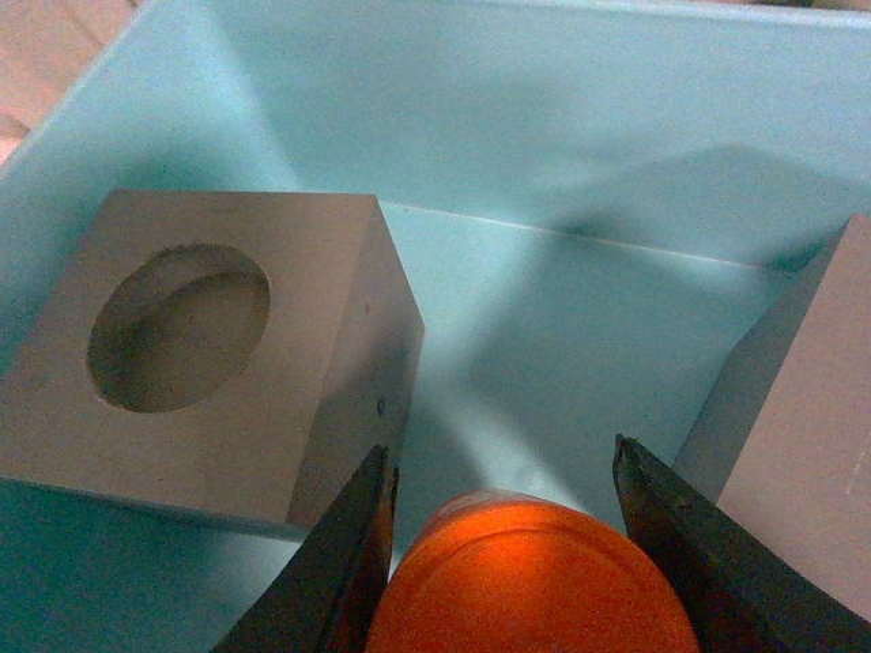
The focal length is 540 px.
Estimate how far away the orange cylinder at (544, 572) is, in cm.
7.1
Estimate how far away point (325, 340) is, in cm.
13.5
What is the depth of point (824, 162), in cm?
17.2
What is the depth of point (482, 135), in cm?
20.9
